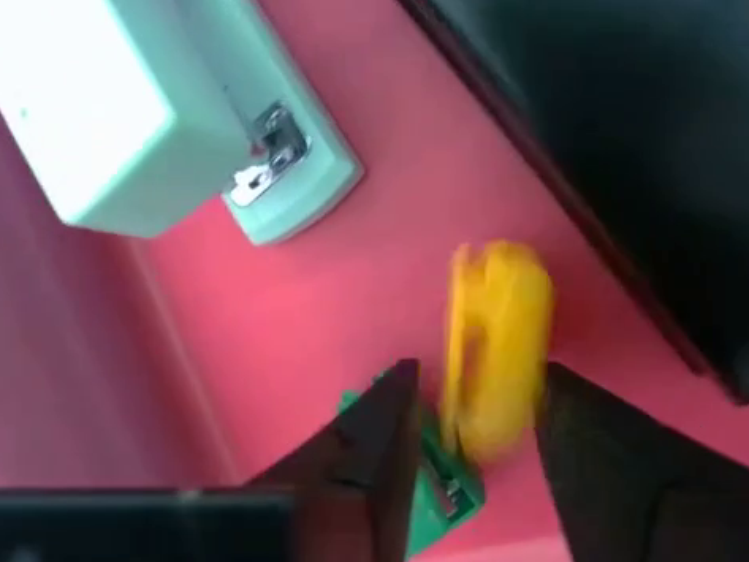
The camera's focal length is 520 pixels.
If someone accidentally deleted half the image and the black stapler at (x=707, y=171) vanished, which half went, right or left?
right
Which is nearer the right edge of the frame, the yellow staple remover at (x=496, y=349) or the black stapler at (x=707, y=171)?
the black stapler
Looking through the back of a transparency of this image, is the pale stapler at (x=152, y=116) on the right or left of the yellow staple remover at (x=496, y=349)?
right
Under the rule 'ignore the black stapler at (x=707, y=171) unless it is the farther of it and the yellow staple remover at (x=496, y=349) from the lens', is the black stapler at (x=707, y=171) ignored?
yes
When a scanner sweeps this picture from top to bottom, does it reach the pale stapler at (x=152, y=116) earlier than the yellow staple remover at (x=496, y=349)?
yes
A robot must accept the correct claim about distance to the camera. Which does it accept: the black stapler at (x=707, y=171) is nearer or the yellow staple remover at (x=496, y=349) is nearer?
the black stapler is nearer
